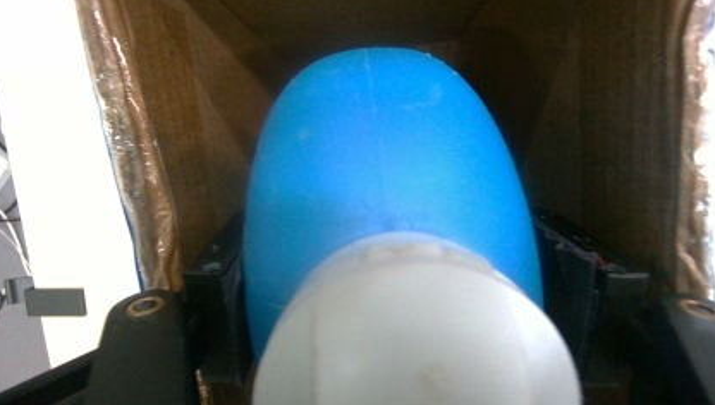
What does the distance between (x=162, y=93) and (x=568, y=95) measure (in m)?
0.093

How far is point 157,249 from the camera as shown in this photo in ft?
0.228

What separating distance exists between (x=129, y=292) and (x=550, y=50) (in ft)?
0.951

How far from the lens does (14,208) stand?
90.0cm

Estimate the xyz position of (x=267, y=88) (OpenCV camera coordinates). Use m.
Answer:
(-0.032, -0.041, 0.133)

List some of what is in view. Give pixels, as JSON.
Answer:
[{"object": "blue-and-white bottle", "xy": [389, 177]}]

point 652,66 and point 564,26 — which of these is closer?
point 652,66

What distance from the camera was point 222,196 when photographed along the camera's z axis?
0.084m

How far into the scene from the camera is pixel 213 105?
96mm

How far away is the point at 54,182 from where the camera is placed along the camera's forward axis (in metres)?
0.254

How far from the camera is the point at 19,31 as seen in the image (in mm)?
241

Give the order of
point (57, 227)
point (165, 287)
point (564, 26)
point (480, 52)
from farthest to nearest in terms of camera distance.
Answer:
point (57, 227) → point (480, 52) → point (564, 26) → point (165, 287)

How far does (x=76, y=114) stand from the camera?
0.246m

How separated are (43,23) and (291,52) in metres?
0.195

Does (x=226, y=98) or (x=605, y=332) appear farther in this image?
(x=226, y=98)

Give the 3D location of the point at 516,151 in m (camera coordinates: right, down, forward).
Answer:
(0.051, -0.016, 0.119)

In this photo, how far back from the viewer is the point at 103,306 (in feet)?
0.873

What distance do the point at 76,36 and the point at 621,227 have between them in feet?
1.009
